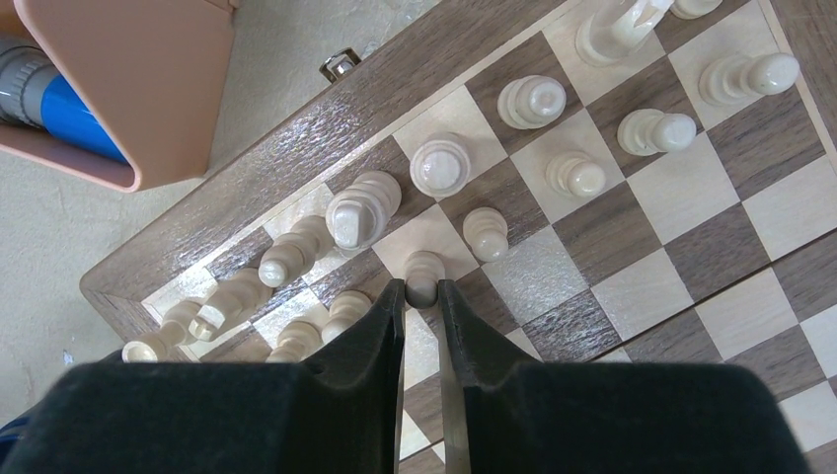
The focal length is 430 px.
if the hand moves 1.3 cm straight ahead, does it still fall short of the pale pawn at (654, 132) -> Yes.
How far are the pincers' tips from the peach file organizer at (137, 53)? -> I estimate 11 cm.
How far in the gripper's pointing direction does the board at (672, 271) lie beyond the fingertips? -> 1 cm in the pointing direction.
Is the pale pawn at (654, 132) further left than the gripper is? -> No.
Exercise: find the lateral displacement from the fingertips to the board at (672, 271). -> 9 cm to the right, approximately.
